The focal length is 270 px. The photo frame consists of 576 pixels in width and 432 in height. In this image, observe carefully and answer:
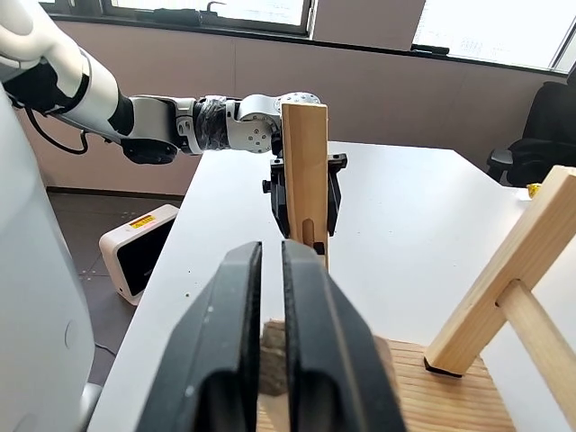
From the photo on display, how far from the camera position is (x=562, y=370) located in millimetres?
159

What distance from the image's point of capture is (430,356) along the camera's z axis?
269mm

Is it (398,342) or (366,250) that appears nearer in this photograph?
(398,342)

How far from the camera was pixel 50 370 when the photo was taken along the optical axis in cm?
19.1

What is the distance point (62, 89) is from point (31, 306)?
20.0 cm

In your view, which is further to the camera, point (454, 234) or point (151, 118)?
point (454, 234)

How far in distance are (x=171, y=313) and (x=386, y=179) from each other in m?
0.546

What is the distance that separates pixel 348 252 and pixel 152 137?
1.047ft

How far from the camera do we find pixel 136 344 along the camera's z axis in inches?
11.74

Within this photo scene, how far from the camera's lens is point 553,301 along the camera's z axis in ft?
1.257

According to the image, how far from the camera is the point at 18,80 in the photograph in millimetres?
230

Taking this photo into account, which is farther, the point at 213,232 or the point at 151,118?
the point at 213,232

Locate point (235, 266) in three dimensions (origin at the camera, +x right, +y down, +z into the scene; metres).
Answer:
(-0.014, 0.010, 0.078)

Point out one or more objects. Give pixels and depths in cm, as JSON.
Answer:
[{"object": "yellow label", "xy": [140, 223], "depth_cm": 101.2}]

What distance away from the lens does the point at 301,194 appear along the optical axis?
218mm

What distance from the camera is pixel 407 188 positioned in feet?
2.038

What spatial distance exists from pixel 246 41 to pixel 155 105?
99.6 cm

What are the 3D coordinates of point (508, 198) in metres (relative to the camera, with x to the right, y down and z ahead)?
(0.508, -0.073, 0.614)
